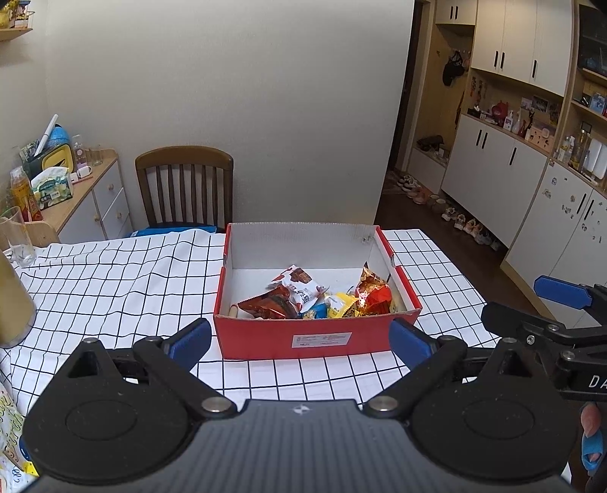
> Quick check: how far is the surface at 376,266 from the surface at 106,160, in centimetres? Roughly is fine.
110 centimetres
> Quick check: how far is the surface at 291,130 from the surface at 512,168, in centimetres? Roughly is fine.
168 centimetres
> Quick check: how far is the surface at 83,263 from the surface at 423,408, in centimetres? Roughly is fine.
67 centimetres
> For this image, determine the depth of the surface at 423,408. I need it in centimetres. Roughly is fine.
5 centimetres
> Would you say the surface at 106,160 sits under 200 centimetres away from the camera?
yep
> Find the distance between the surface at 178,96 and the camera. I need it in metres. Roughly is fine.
0.91 metres
